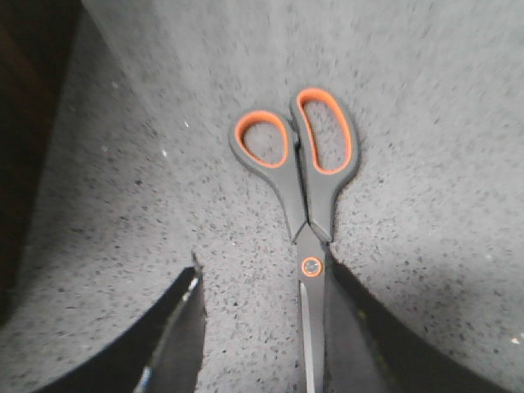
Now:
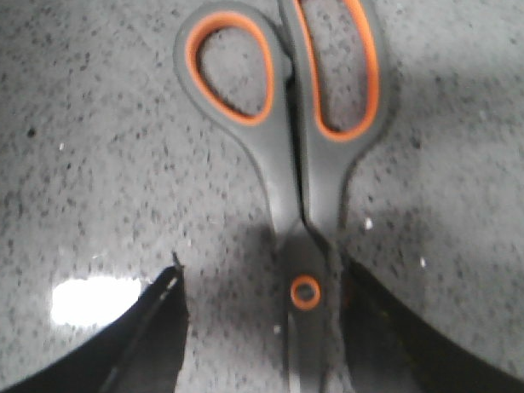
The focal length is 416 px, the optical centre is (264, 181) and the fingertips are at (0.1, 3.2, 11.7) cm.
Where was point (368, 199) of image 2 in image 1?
[352, 214]
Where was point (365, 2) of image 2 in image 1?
[340, 104]
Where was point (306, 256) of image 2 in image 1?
[311, 245]
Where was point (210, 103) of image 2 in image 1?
[249, 157]
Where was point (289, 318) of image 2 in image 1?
[301, 285]
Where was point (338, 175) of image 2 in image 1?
[330, 195]
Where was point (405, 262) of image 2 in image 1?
[380, 253]
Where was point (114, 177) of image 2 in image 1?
[187, 205]
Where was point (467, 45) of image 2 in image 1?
[407, 125]
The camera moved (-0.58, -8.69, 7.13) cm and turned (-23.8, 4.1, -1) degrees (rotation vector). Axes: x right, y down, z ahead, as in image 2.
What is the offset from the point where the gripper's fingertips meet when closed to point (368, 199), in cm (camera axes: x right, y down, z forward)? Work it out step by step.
Match in image 1: (352, 214)
Lens distortion: small
With the camera's turn undone = (352, 214) rotated by (23.8, -4.1, 1) degrees = (326, 38)
Shift in y = 38 - 199 = -161 px
Pixels from centre = 38 - 181 = -143 px
Depth = (focal length · move down - pixels from centre · move ahead) / shift = (416 · (-8.69) - (-143) · 7.13) / (-161) = (-3615.04 - (-1019.59)) / (-161) = -2595.45 / (-161) = 16.1 cm
Right of the camera = (x - centre x) · depth / focal length = (368 - 264) · 16.1 / 416 = 4.0 cm
Down from the camera = (y - centre y) · depth / focal length = (199 - 181) · 16.1 / 416 = 0.7 cm
From the fingertips = (right, down, depth) - fingertips = (4.0, 0.7, 16.1) - (0.1, 3.2, 11.7) = (3.9, -2.5, 4.4) cm
If I closed now, would that point be between the fingertips? no
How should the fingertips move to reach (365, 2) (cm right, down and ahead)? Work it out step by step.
Match in image 1: (340, 104)
Lens distortion: small
With the camera's turn undone = (340, 104) rotated by (23.8, -4.1, 1) degrees = (324, -99)
Shift in y = -99 - 2 = -101 px
Pixels from centre = -99 - 181 = -280 px
Depth = (focal length · move down - pixels from centre · move ahead) / shift = (416 · (-8.69) - (-280) · 7.13) / (-101) = (-3615.04 - (-1996.4)) / (-101) = -1618.64 / (-101) = 16.0 cm
Right of the camera = (x - centre x) · depth / focal length = (365 - 264) · 16.0 / 416 = 3.9 cm
Down from the camera = (y - centre y) · depth / focal length = (2 - 181) · 16.0 / 416 = -6.9 cm
From the fingertips = (right, down, depth) - fingertips = (3.9, -6.9, 16.0) - (0.1, 3.2, 11.7) = (3.8, -10.1, 4.3) cm
If I closed now, would that point be between the fingertips? no
